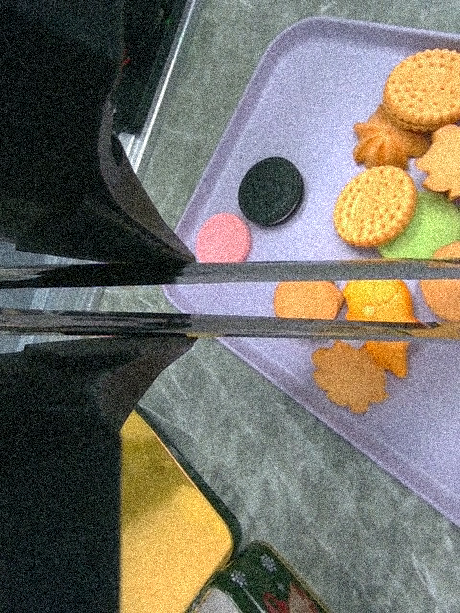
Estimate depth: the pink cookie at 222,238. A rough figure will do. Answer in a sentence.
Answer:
The depth is 276 mm.
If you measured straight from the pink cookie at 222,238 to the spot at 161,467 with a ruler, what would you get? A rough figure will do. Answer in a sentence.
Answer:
That's roughly 183 mm.
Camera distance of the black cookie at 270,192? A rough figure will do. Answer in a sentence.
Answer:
The camera is 251 mm from the black cookie at 270,192.
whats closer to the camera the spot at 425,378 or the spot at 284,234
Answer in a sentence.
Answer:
I'd say the spot at 425,378.
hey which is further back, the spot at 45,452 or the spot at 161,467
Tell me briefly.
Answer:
Farther: the spot at 161,467
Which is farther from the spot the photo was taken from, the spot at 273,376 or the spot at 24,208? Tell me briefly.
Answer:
the spot at 273,376
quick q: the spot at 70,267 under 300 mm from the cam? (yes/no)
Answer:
yes
